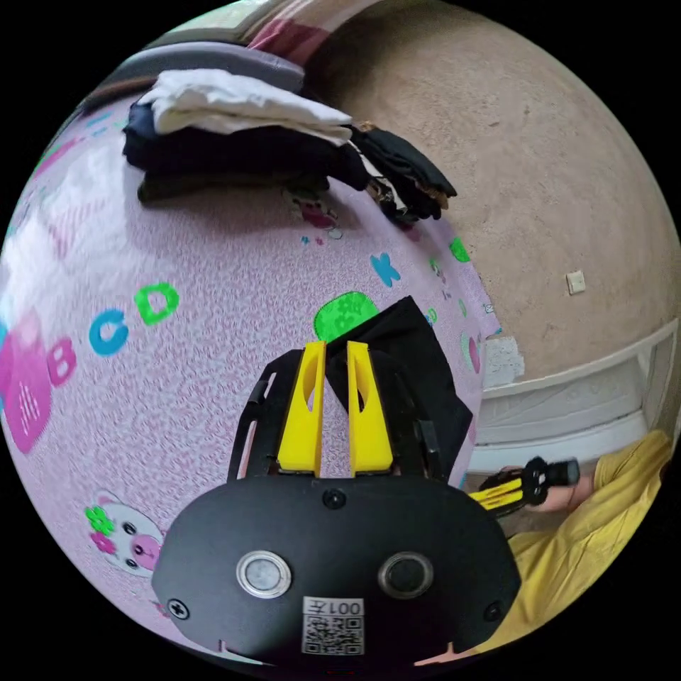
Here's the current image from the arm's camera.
the spot at (x=281, y=441) z-depth:
7 centimetres
nearer to lens (the spot at (x=487, y=412) / the spot at (x=381, y=319)):
the spot at (x=381, y=319)
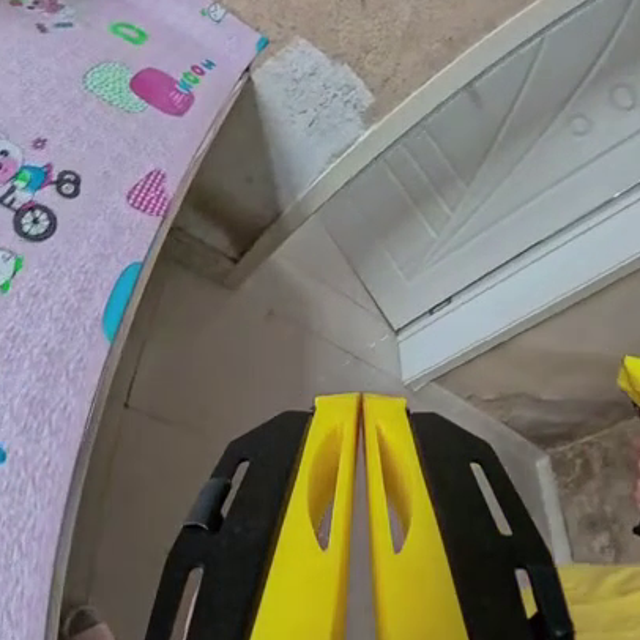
the spot at (x=68, y=130) z-depth:
45 centimetres
nearer to lens (the spot at (x=528, y=295) / the spot at (x=182, y=44)):
the spot at (x=182, y=44)
